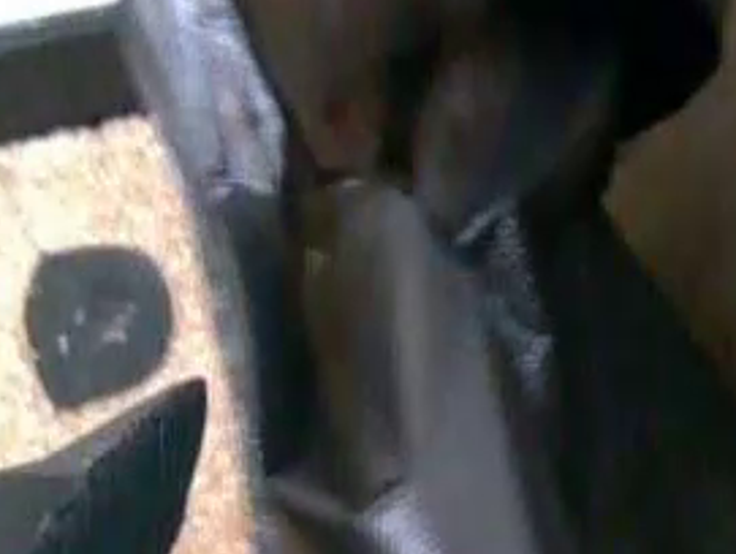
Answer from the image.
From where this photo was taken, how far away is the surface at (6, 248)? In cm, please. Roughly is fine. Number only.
42

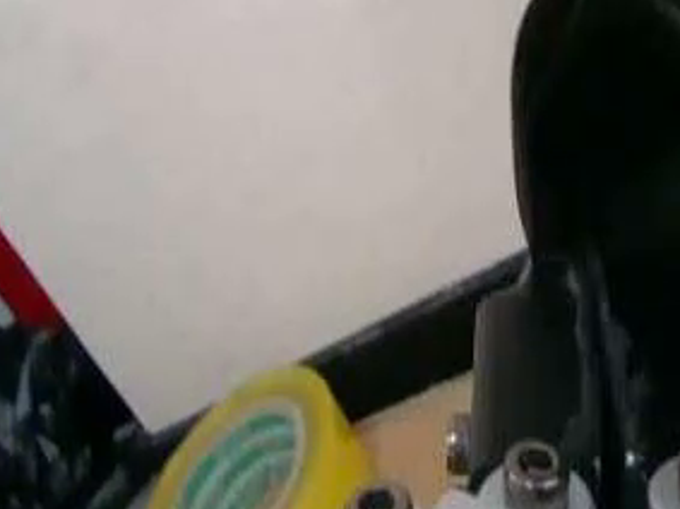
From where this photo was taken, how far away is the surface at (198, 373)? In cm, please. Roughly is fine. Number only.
58

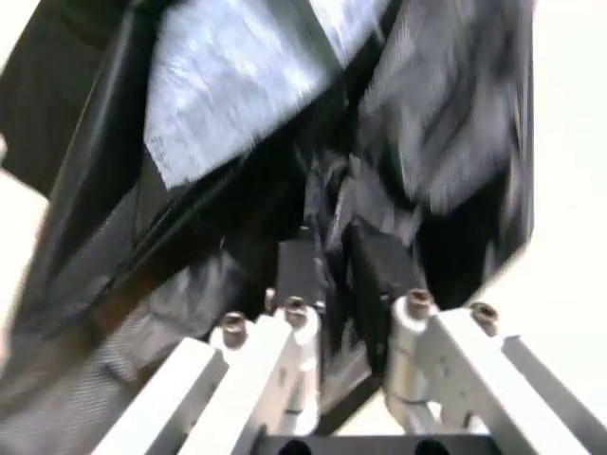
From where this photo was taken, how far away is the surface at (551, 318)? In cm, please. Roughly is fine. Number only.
25

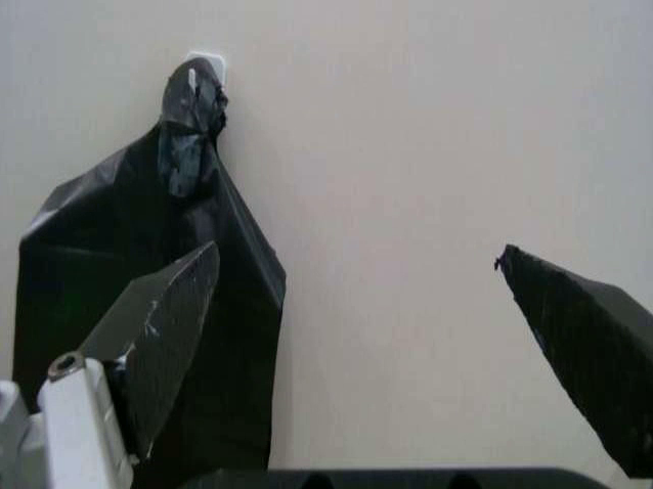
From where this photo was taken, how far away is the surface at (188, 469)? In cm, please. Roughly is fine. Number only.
38

